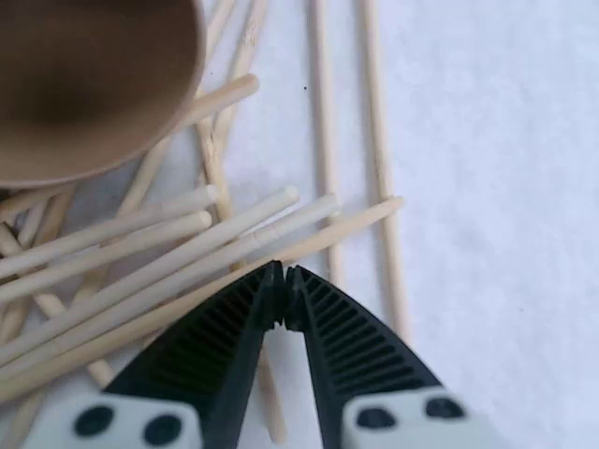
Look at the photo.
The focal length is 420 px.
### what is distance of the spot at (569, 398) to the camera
13.7 cm.

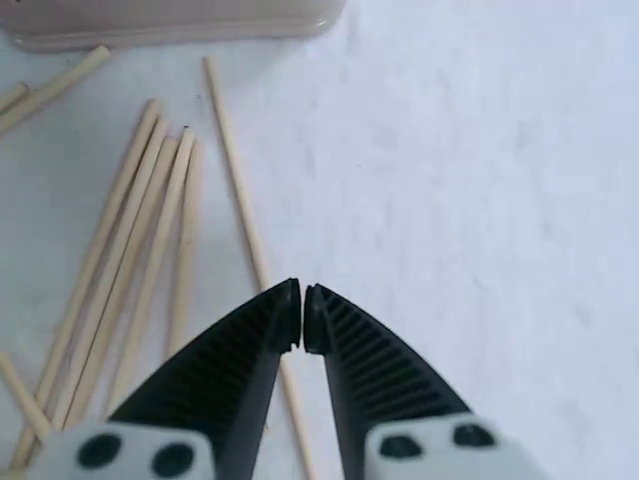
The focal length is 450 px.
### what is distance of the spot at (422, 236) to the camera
18.2 cm.

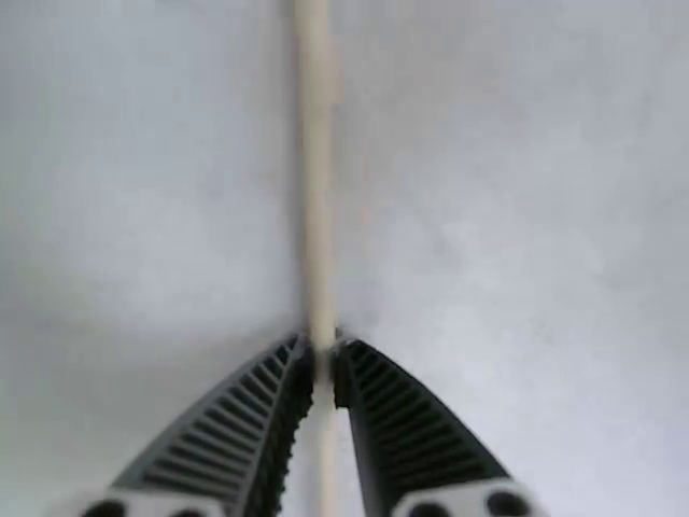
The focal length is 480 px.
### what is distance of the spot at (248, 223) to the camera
9.5 cm.

